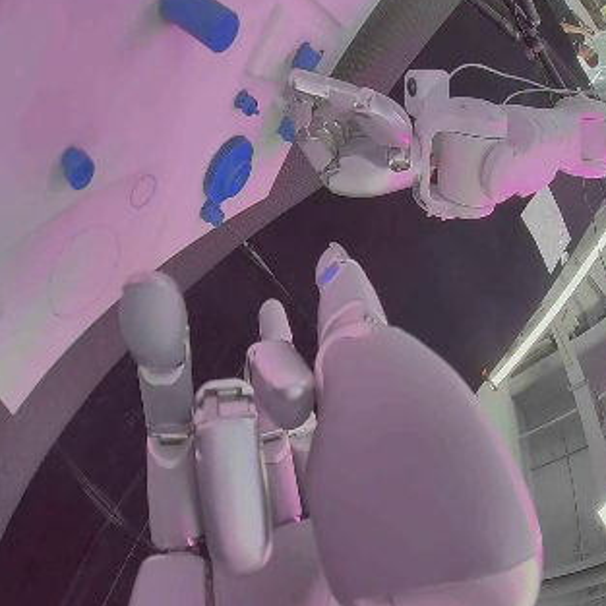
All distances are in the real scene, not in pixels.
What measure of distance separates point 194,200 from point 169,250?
51 mm

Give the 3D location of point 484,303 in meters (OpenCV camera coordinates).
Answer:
(0.829, -0.028, 1.011)

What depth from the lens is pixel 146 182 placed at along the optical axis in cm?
17.5

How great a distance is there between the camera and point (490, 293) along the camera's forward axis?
0.997 metres

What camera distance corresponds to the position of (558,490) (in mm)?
1526

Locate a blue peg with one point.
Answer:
(76, 165)

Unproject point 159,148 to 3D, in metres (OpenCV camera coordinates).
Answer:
(-0.104, -0.091, 0.166)

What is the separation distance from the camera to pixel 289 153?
0.398m

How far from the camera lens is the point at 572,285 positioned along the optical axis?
161.0 centimetres

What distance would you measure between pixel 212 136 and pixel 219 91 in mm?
36

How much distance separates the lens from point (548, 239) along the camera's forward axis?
874mm

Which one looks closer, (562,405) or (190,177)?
(190,177)

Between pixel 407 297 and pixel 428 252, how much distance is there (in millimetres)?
183

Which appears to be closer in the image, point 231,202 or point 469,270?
point 231,202

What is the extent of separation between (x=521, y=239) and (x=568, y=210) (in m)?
0.339

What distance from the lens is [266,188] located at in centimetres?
41.3

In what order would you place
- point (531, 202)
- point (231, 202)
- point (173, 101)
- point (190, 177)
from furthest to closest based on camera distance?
point (531, 202)
point (231, 202)
point (190, 177)
point (173, 101)

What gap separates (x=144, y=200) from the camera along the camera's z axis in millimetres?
184
